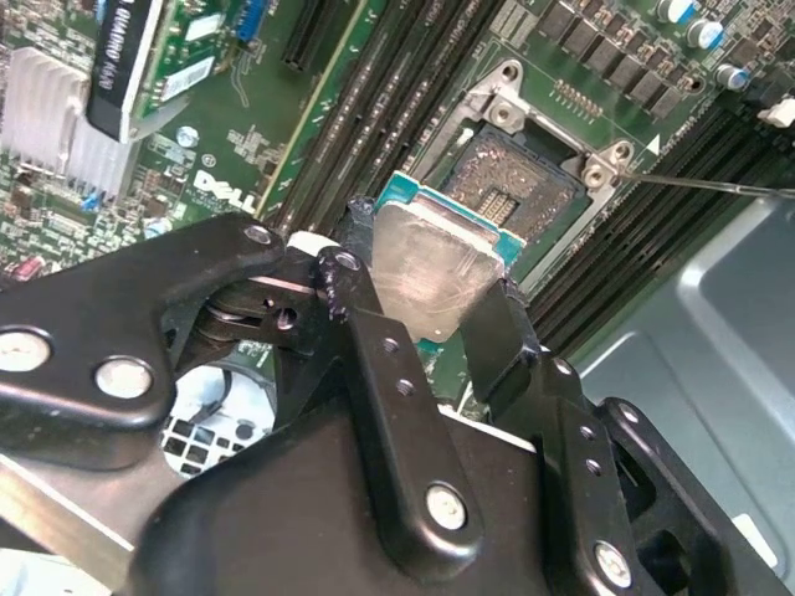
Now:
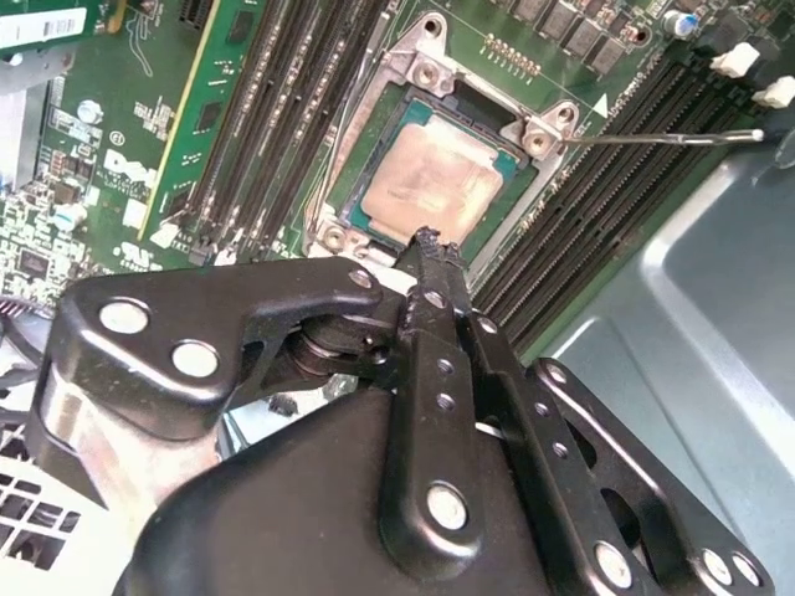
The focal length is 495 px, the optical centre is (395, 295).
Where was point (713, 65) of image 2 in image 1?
[761, 115]
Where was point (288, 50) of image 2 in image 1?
[379, 89]
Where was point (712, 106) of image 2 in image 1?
[755, 149]
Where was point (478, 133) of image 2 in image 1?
[542, 166]
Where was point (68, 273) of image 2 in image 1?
hidden
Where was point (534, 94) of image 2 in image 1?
[595, 134]
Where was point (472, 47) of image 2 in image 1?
[543, 91]
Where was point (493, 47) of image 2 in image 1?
[562, 91]
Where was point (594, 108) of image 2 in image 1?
[647, 147]
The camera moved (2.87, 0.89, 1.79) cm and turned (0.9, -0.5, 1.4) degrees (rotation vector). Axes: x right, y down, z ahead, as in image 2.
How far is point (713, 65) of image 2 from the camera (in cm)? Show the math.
Same point in image 1: (761, 115)
Lens distortion: small
With the camera's turn undone = (761, 115) rotated by (-0.9, 0.5, -1.4) degrees = (761, 114)
Parallax in y = 114 - 65 = 49 px
Pixels from centre = 114 - 295 = -181 px
Depth = (focal length * move down - pixels from centre * move ahead) / parallax = (495 * 0.89 - (-181) * 1.79) / 49 = (440.55 - (-323.99)) / 49 = 764.54 / 49 = 15.6 cm
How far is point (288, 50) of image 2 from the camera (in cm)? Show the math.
Same point in image 1: (379, 89)
Lens distortion: small
With the camera's turn undone = (379, 89) rotated by (-0.9, 0.5, -1.4) degrees = (379, 99)
Parallax in x = 379 - 288 = 91 px
Pixels from centre = 379 - 395 = -16 px
Depth = (focal length * move right - pixels from centre * move ahead) / parallax = (495 * 2.87 - (-16) * 1.79) / 91 = (1420.65 - (-28.64)) / 91 = 1449.29 / 91 = 15.9 cm
